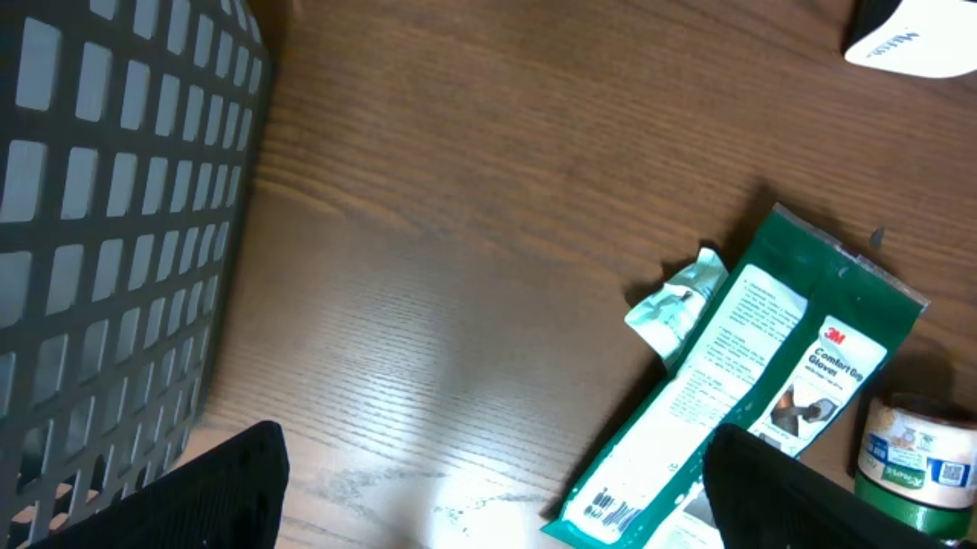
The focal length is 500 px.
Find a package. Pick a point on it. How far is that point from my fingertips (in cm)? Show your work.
Where the fingertips would meet: at (484, 450), depth ≈ 9.5 cm
Package: at (663, 317), depth ≈ 35.6 cm
Forward = object depth - fingertip depth = 35.6 - 9.5 = 26.1 cm
Right of the fingertips ≈ 12.6 cm
Down from the fingertips ≈ -0.3 cm
Distance = √(forward² + right² + down²) = √(26.1² + 12.6² + (-0.3)²) = 29.0 cm
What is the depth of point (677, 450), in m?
0.36
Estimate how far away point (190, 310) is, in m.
0.30
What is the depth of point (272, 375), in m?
0.39
